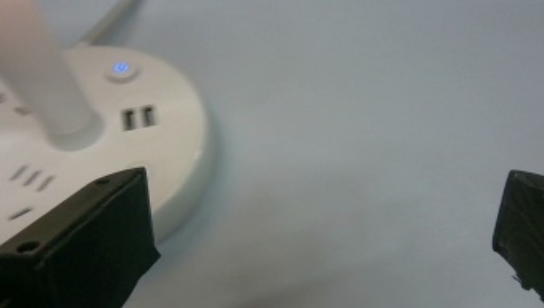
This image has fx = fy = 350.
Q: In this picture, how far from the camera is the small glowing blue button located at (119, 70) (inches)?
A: 7.3
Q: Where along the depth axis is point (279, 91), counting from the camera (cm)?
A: 22.6
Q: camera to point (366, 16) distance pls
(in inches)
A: 10.8
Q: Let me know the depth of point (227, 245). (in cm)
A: 16.9
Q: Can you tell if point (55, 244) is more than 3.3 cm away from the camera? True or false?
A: True
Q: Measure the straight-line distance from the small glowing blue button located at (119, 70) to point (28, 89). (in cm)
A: 6.1
